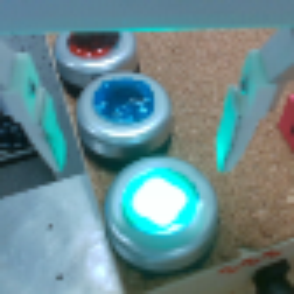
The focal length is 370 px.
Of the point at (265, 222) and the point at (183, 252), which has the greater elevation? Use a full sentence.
The one that's higher is the point at (183, 252).
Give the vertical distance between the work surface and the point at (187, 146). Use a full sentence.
Relative to the work surface, the height of the point at (187, 146) is 0.0 cm.
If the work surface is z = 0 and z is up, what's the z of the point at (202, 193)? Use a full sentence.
Relative to the work surface, the height of the point at (202, 193) is 3.5 cm.
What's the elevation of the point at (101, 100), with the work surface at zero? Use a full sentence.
Relative to the work surface, the height of the point at (101, 100) is 4.3 cm.
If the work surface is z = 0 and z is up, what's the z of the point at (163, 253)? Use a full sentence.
The point at (163, 253) is 3.1 cm above the work surface.
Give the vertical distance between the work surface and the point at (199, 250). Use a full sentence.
Measured up from the work surface, the point at (199, 250) is at 2.7 cm.
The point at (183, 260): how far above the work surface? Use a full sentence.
The point at (183, 260) is 2.5 cm above the work surface.
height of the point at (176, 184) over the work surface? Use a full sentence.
Relative to the work surface, the height of the point at (176, 184) is 3.7 cm.
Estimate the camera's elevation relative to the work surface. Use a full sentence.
The camera is 22.5 cm above the work surface.
